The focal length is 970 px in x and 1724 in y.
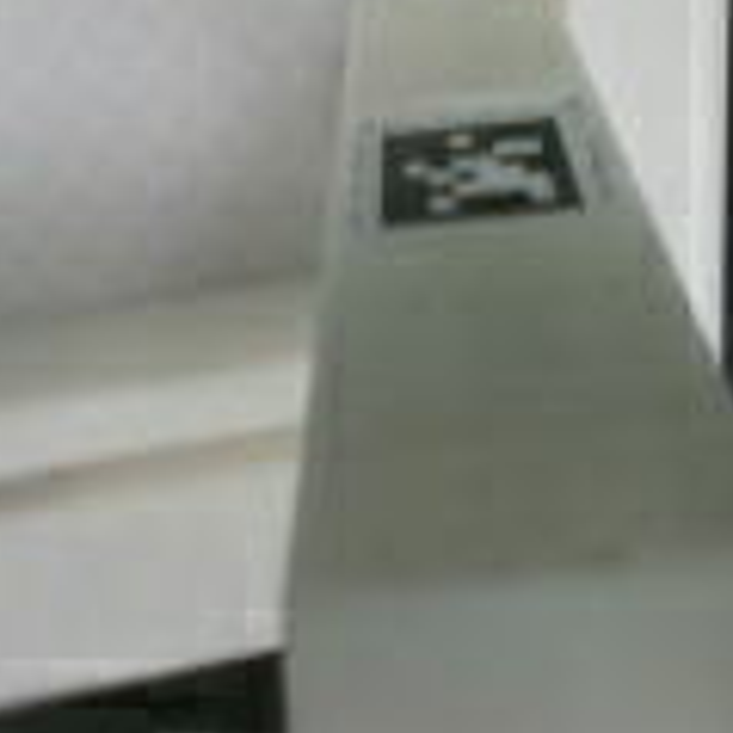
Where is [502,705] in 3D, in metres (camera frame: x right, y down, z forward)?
(0.009, 0.012, 0.061)

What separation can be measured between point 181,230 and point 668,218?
0.298 feet

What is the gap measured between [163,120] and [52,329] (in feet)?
0.101

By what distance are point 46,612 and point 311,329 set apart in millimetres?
53

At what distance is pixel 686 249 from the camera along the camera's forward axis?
0.524 feet

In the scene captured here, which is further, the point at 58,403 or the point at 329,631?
the point at 58,403

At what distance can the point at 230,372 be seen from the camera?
16.8 cm

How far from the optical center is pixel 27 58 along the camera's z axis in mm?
183

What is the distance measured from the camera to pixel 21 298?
0.192 metres

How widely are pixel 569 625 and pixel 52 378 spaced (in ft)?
0.445

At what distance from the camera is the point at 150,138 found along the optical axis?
186mm

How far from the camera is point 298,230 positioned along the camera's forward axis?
189 millimetres

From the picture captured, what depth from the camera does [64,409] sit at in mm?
171

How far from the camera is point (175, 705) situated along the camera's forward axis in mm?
212

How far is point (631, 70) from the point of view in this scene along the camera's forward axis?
0.506 ft

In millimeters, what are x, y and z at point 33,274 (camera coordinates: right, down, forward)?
(-63, -10, 191)

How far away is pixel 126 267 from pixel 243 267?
0.072 ft

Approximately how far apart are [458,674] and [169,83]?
0.136m

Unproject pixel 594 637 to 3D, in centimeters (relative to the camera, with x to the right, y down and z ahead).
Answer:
(1.4, 0.9, 6.0)

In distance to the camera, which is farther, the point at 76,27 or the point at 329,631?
the point at 76,27
